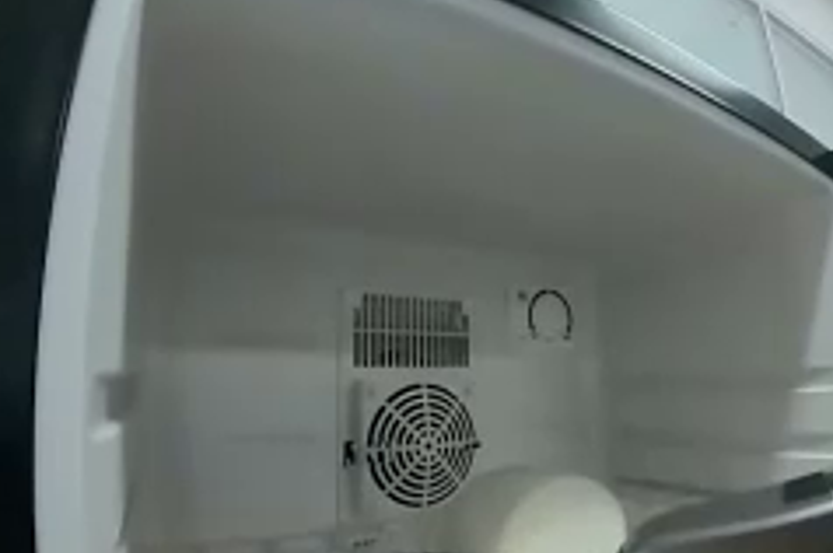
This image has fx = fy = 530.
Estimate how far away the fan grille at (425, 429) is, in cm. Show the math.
Real size ≈ 8.0 cm
Edges: (400, 505), (440, 386)
Size in the image = √((440 − 400)² + (505 − 386)²) = 126 px
Depth = focal length × real size / size in the image = 530 × 8.0 / 126 = 33.7 cm
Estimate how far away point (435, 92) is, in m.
0.17
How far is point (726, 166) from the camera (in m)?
0.23
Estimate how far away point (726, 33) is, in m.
1.43
